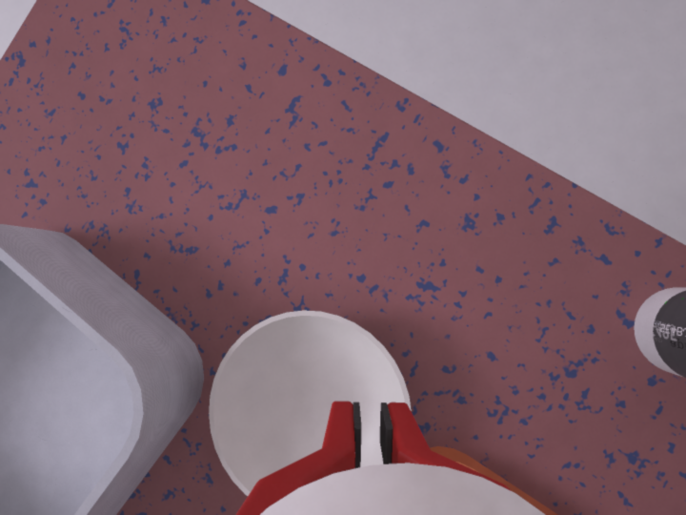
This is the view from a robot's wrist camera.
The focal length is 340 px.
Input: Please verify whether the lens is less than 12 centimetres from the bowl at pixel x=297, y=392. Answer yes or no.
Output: no
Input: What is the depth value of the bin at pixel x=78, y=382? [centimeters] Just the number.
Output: 25.0
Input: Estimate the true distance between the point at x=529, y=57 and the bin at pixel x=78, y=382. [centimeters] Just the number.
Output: 139.5
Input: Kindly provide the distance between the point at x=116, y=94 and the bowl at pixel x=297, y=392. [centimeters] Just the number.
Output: 25.8
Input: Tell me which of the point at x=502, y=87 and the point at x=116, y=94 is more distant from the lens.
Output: point at x=502, y=87
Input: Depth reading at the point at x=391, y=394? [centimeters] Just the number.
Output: 21.2
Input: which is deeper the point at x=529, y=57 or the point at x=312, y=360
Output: point at x=529, y=57
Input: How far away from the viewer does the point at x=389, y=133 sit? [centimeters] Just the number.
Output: 23.7
